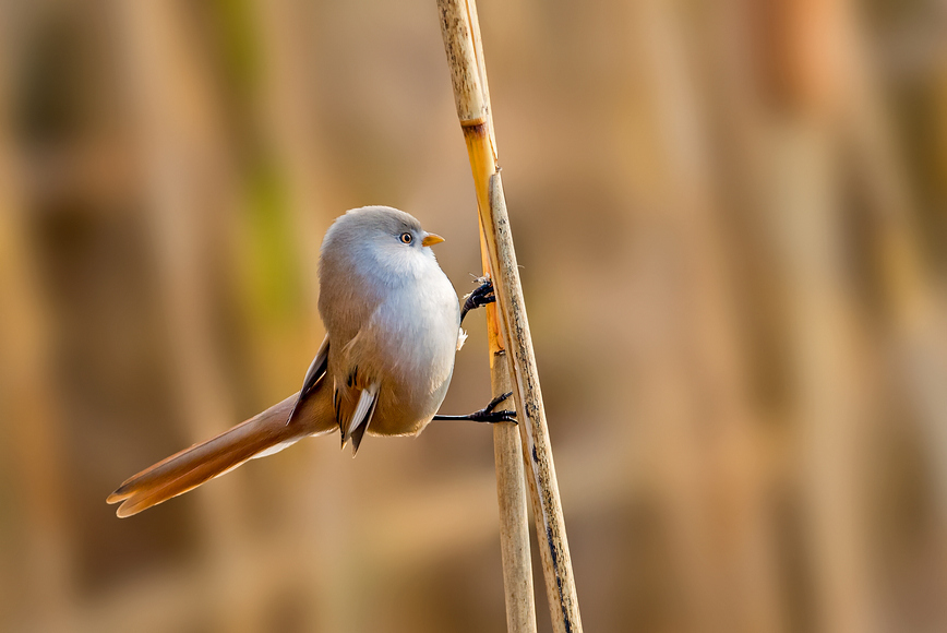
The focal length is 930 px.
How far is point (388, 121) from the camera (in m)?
0.40
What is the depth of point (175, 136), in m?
0.38
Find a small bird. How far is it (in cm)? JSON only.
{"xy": [352, 357], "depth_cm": 29.2}
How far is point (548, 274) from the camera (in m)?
0.42
